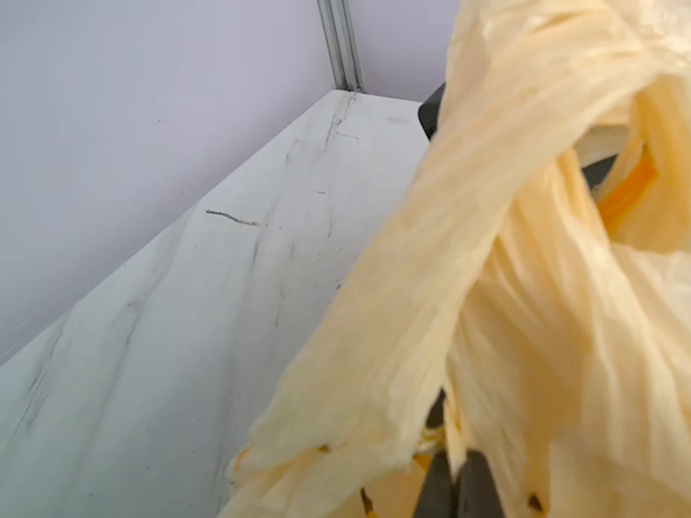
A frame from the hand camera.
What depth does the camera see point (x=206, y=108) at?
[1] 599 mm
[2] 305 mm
1
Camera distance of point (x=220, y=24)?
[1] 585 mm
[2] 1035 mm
1
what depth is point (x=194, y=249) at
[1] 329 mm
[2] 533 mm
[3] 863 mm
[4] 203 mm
2
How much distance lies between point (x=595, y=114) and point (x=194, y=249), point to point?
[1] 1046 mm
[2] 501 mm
2
